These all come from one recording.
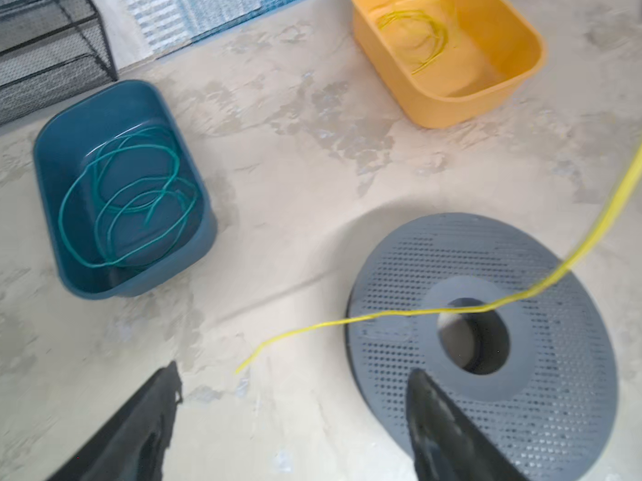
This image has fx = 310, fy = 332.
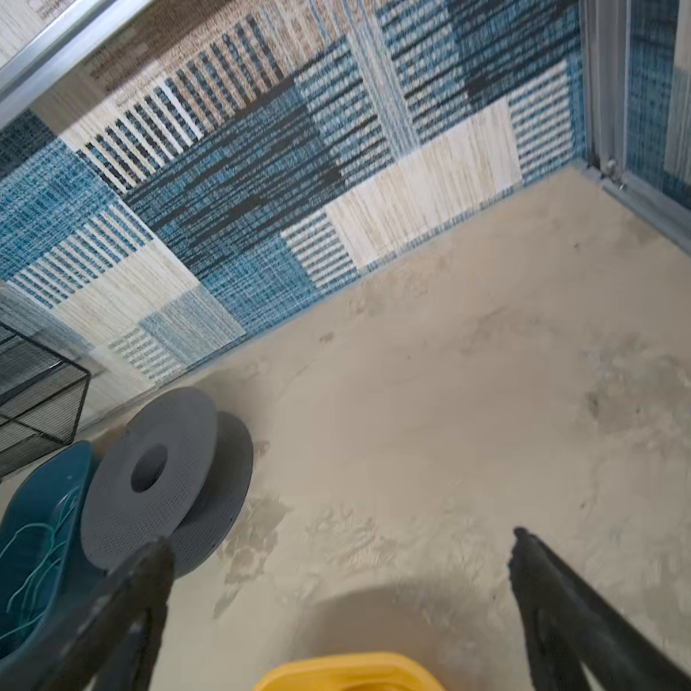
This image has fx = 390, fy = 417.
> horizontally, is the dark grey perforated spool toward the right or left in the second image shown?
Left.
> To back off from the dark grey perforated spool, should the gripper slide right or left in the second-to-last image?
Left.
